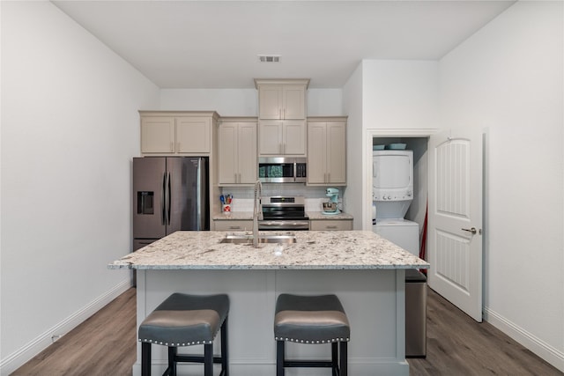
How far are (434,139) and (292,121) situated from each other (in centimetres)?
188

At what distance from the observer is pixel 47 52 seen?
2.41m

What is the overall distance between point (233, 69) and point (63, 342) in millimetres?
3385

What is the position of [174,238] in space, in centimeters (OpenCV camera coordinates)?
(-87, 41, 235)

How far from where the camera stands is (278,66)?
369 cm

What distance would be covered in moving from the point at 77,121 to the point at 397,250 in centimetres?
302

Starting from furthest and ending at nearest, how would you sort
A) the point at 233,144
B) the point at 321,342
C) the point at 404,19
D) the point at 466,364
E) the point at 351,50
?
the point at 233,144
the point at 351,50
the point at 404,19
the point at 466,364
the point at 321,342

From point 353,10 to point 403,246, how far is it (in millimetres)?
2801

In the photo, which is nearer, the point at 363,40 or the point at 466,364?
the point at 466,364

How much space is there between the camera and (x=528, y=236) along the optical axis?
91.6 inches

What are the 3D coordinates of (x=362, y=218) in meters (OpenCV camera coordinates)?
(1.00, 0.38, 3.58)

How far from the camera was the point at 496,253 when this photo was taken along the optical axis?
2.66 m

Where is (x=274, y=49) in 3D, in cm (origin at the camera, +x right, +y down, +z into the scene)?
(-8, -155, 323)

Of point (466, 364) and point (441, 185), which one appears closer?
point (466, 364)

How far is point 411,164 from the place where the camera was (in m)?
3.94

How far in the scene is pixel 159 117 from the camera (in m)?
4.02

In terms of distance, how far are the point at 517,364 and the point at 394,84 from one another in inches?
116

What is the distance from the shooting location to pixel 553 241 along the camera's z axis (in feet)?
6.93

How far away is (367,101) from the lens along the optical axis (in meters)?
3.54

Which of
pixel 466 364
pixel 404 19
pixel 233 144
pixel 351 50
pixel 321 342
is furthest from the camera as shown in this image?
pixel 233 144

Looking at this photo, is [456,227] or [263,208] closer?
[456,227]

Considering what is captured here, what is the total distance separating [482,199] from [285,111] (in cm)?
266

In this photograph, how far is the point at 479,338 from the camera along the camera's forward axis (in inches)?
96.9
